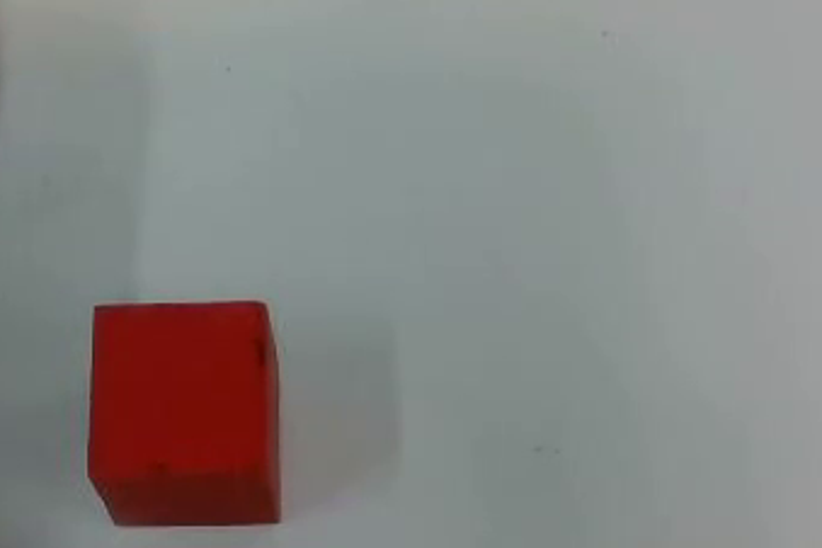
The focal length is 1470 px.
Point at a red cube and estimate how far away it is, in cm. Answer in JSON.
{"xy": [183, 381], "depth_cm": 39.5}
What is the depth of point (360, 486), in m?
0.432
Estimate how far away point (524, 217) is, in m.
0.465
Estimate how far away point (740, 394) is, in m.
0.437
